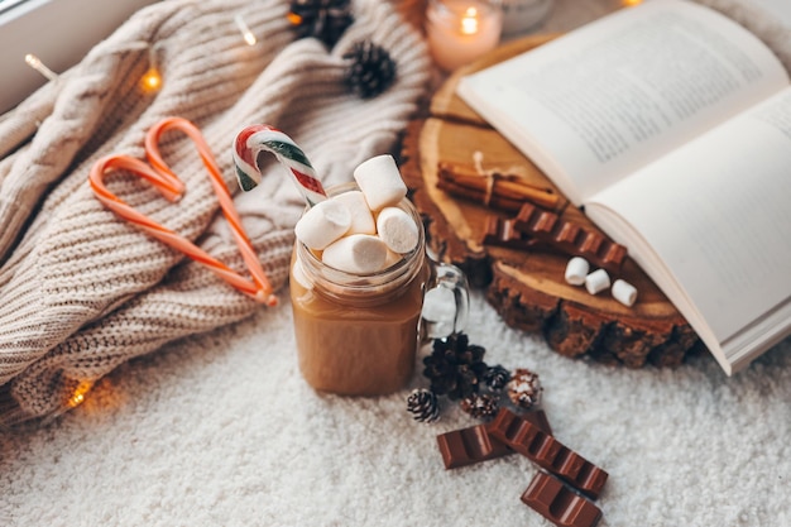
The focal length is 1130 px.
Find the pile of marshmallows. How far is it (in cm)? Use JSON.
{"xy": [362, 221], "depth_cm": 65.3}
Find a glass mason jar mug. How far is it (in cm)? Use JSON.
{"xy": [367, 315], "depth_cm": 67.5}
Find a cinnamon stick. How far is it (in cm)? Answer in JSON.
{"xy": [497, 185], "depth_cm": 78.1}
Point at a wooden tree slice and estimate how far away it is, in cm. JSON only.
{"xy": [536, 267], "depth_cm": 75.9}
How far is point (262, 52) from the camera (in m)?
0.85
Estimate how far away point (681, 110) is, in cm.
80.2
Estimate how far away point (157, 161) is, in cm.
77.7
